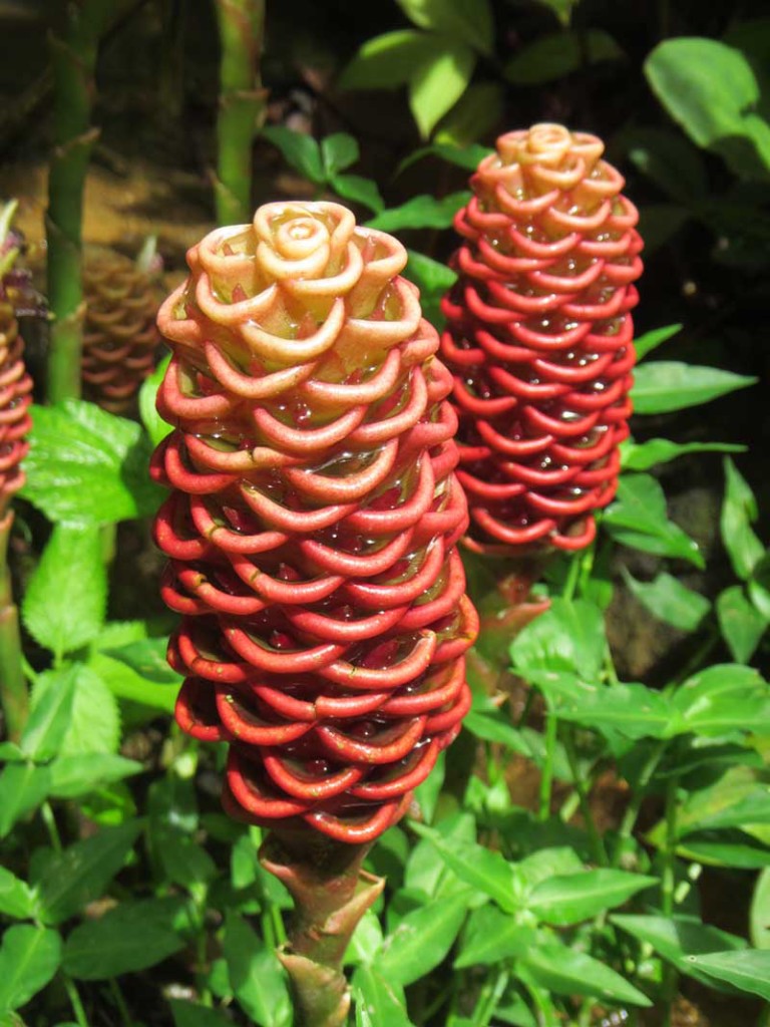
Tell me the width of the green leaf seen at (88, 465) in the real world. roughly 5.0 cm
Sanity check: how long is the red bract spiral seen at (313, 521) really? roughly 17.4 cm
Could you tell me the width of the red bract spiral seen at (313, 521)? roughly 8.3 cm
What's the camera's distance to the red bract spiral seen at (313, 521)? roughly 43.1 cm
Give me the range from the camera to the green leaf seen at (88, 465). roughly 65.2 cm
